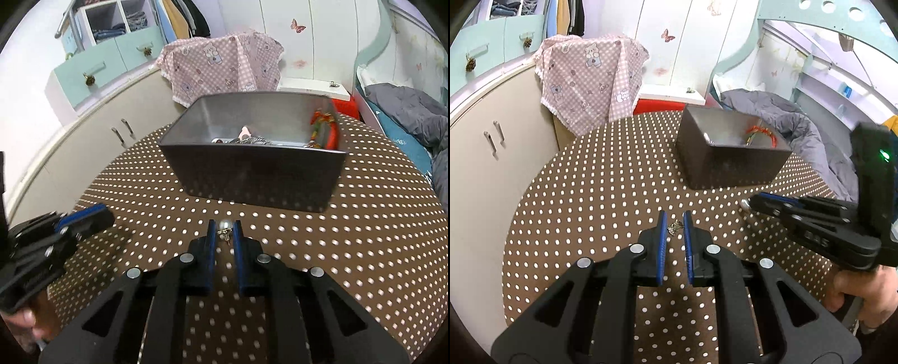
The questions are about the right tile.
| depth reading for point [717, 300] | 5.4 cm. |
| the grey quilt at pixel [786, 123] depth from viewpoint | 97.3 cm. |
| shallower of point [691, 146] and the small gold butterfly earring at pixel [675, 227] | The small gold butterfly earring at pixel [675, 227]. |
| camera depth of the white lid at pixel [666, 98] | 129.8 cm. |
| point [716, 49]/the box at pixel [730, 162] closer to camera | The box at pixel [730, 162]. |
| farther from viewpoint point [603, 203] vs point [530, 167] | Point [530, 167]. |
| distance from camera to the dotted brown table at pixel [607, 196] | 17.3 cm. |
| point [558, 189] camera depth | 16.3 cm. |
